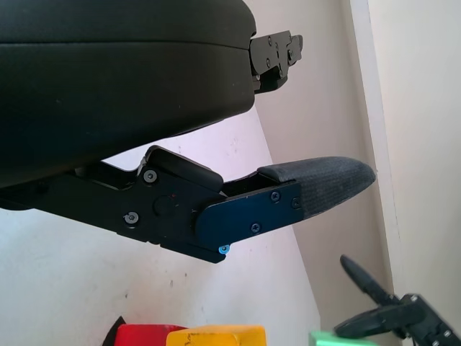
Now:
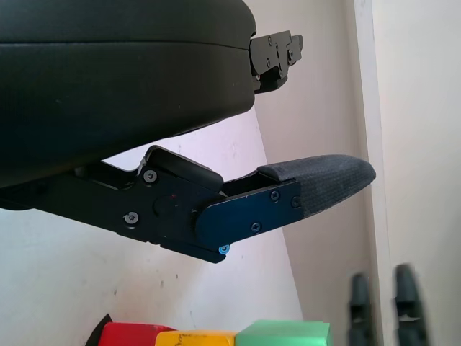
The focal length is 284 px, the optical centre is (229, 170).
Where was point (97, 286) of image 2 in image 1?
[108, 290]
